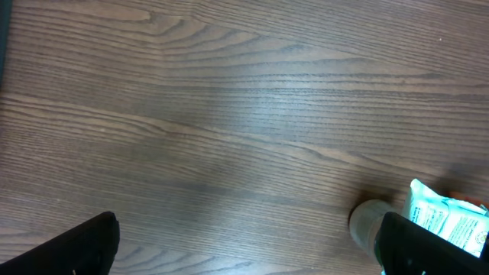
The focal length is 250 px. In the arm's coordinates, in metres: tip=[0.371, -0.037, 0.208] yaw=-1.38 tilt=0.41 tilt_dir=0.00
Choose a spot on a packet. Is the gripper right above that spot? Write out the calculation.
Packet: pixel (447, 216)
Where the gripper would land: (230, 155)
Error right in the image ~ 0.191 m
Error up in the image ~ -0.041 m
Image right, in the arm's axes = (cos(yaw), sin(yaw)) = (cos(-1.38), sin(-1.38)) = (0.190, -0.982)
Image up, in the arm's axes = (-sin(yaw), cos(yaw)) = (0.982, 0.190)
Move = error right * image right + error up * image up = 0.191 * (0.190, -0.982) + (-0.041) * (0.982, 0.190) = (-0.004, -0.195) m
Target = tip + move = (0.371, -0.037) + (-0.004, -0.195) = (0.367, -0.232) m
Length of the move = sqrt((-0.004)**2 + (-0.195)**2) = 0.195 m
Lined up (within 0.02 m)? 0.195 >= 0.02, so no
